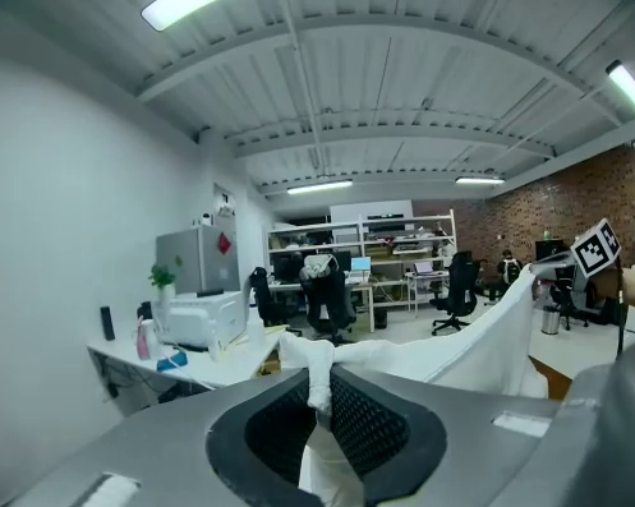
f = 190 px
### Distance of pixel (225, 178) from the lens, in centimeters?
Around 218.5 centimeters.

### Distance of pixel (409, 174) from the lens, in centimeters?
Around 364.3 centimeters.

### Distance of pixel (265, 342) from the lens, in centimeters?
Around 83.1 centimeters.

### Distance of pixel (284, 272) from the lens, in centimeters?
Around 351.3 centimeters.

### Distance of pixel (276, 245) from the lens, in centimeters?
Around 386.1 centimeters.

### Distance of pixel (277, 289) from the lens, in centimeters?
Around 326.4 centimeters.

